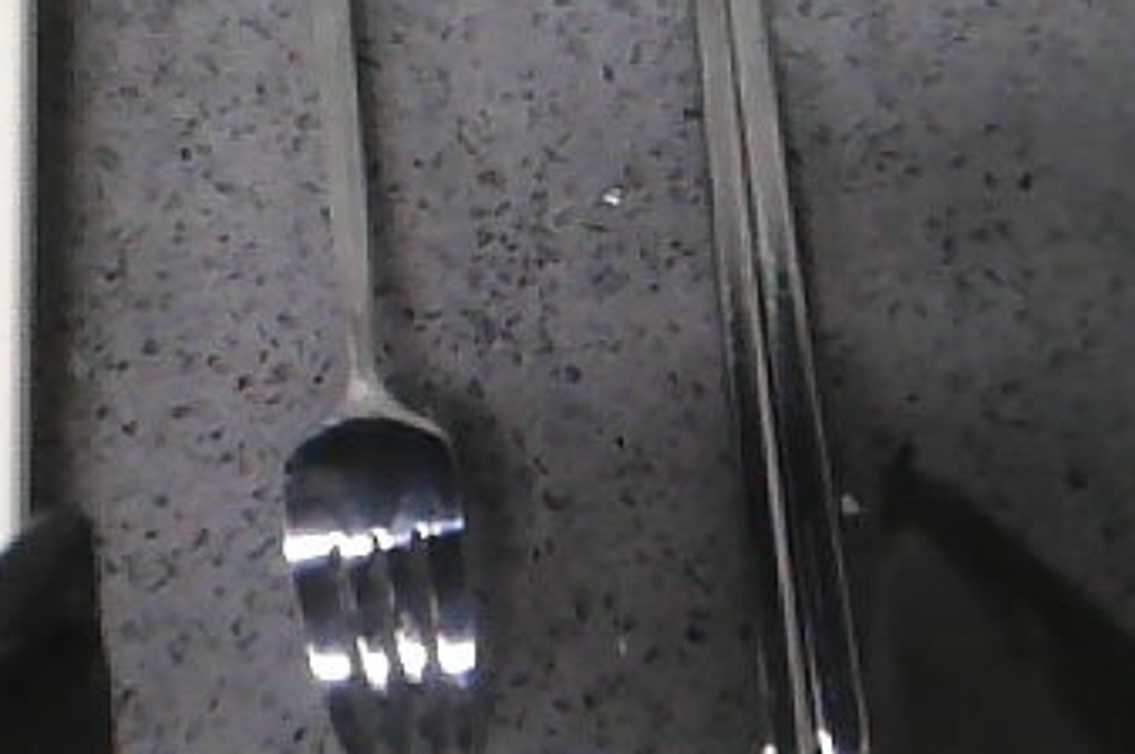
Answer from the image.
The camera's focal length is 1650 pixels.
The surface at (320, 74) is zero inches above the countertop.
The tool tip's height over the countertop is five inches.
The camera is nine inches above the countertop.
